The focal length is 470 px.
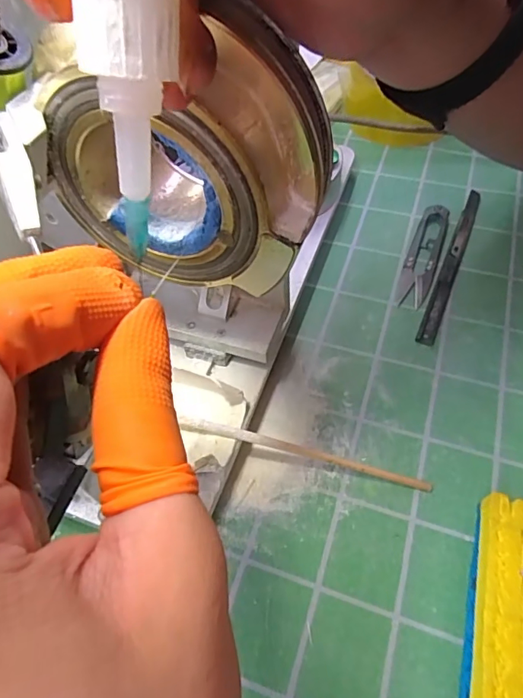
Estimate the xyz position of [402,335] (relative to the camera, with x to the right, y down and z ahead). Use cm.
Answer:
(9.5, -0.9, 31.8)

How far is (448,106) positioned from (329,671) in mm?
259

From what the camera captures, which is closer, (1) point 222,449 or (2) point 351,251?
(1) point 222,449

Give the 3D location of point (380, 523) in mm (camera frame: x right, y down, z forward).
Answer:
(63, 92, 250)

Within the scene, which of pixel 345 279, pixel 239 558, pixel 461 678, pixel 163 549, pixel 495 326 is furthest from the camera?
pixel 345 279

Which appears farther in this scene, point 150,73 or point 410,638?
point 410,638

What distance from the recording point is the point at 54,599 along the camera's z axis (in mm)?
77

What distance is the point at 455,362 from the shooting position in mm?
304

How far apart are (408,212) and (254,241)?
0.818ft

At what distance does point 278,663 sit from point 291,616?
20 millimetres

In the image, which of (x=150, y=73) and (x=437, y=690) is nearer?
(x=150, y=73)

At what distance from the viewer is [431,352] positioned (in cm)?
30.9

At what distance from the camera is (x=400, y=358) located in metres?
0.31

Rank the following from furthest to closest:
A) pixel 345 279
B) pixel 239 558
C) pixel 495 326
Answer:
pixel 345 279 > pixel 495 326 > pixel 239 558

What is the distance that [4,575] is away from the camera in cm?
7.2

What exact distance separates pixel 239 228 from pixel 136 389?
0.09 meters

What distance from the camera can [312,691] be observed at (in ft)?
0.69

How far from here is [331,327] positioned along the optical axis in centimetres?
32.5

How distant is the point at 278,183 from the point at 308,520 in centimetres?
17.2

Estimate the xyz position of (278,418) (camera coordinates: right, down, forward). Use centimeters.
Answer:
(1.1, 4.2, 28.8)

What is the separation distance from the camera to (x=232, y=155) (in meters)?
0.15

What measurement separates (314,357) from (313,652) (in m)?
0.16

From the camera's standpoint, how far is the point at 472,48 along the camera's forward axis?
0.18 metres
